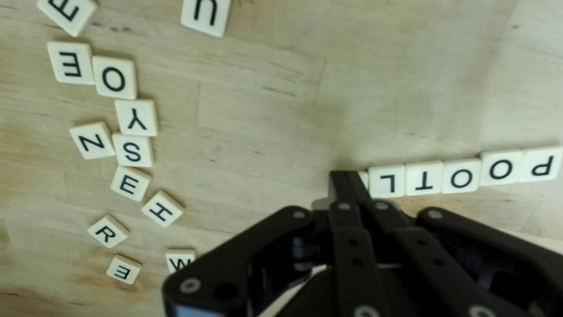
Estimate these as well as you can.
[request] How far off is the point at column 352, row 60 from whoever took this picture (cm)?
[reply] 15
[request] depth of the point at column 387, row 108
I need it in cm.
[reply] 16
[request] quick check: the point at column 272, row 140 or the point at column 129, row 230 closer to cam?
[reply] point at column 272, row 140
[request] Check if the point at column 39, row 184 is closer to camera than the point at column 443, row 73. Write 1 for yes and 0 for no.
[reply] 0
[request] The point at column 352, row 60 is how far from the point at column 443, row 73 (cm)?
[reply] 4
